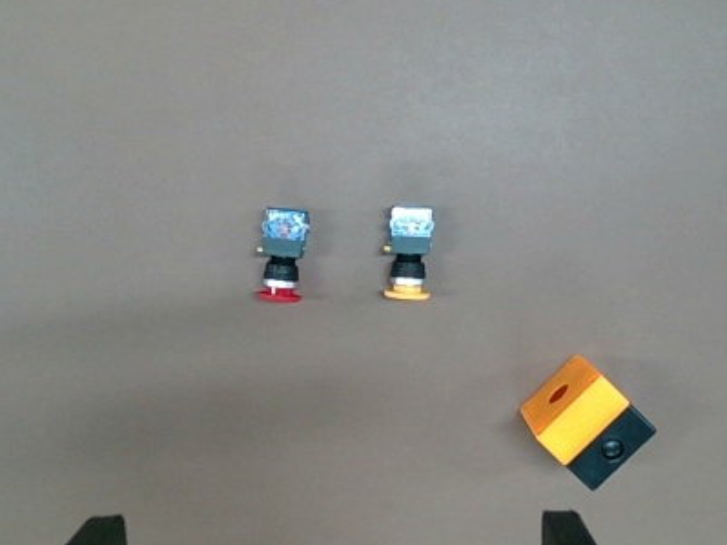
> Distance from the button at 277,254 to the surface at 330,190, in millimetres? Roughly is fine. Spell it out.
Seventy-two millimetres.
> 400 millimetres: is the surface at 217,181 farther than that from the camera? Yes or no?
Yes.
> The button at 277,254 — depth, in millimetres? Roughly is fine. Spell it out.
Five hundred eighty-two millimetres.
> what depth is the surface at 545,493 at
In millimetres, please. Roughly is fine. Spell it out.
Six hundred thirty-one millimetres.
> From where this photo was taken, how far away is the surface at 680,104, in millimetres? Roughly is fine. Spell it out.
Five hundred eighty-two millimetres.
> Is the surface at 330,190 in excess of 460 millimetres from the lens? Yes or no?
Yes.
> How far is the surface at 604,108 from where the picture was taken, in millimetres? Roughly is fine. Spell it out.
Five hundred eighty-four millimetres.
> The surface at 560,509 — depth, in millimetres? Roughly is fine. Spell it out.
Six hundred thirty-three millimetres.
